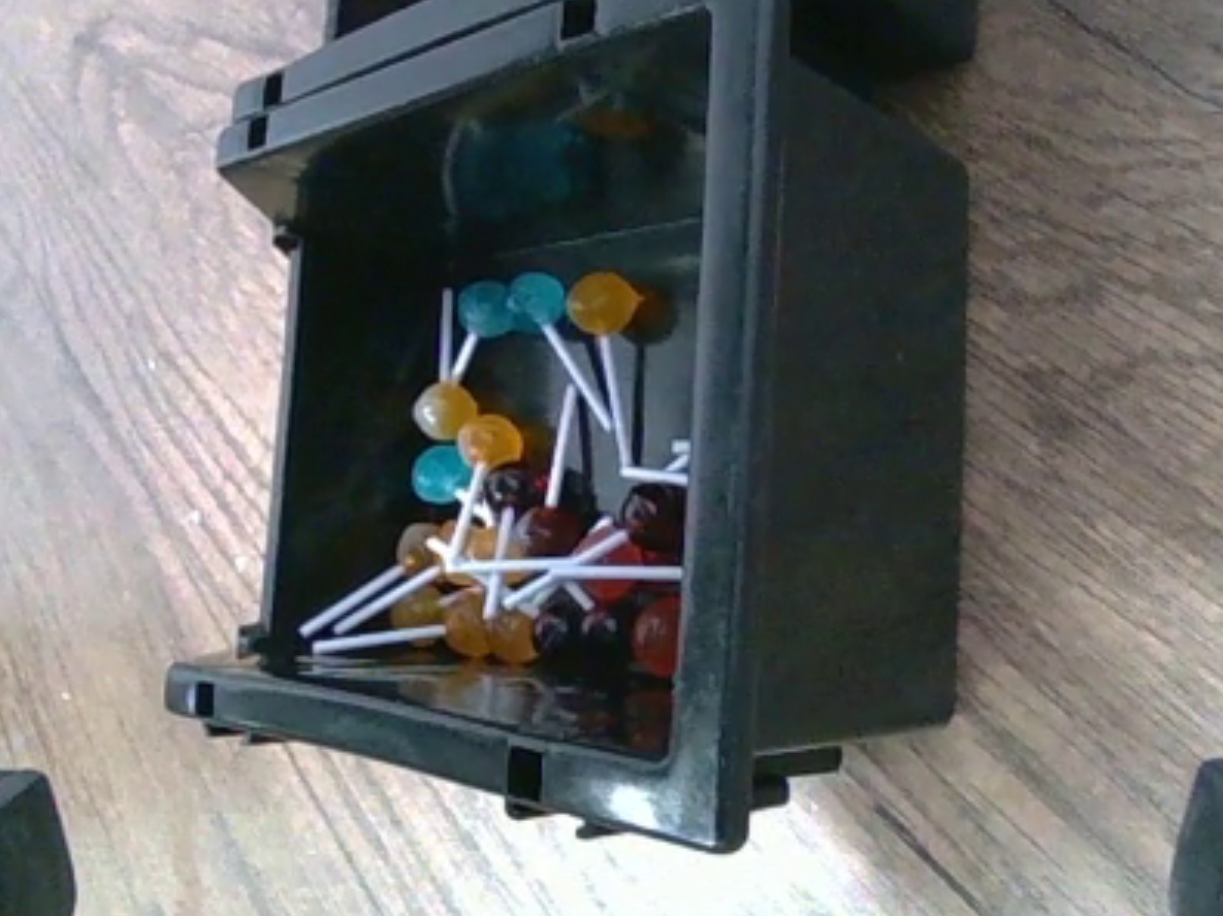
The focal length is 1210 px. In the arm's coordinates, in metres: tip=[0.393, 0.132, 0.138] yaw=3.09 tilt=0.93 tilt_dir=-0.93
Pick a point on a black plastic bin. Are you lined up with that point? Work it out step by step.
Black plastic bin: at (856, 375)
Where the gripper would land if it went straight down: (1149, 767)
Gap right in the image ≈ -0.024 m
Gap up in the image ≈ 0.059 m
Image right, in the arm's axes = (cos(yaw), sin(yaw)) = (cos(3.09), sin(3.09)) = (-0.999, 0.052)
Image up, in the arm's axes = (-sin(yaw), cos(yaw)) = (-0.052, -0.999)
Move = gap right * image right + gap up * image up = -0.024 * (-0.999, 0.052) + 0.059 * (-0.052, -0.999) = (0.021, -0.060) m
Target = tip + move = (0.393, 0.132) + (0.021, -0.060) = (0.414, 0.072) m
Length of the move = sqrt(0.021^2 + (-0.060)^2) = 0.064 m
Lined up (within 0.02 m)? 0.064 >= 0.02, so no
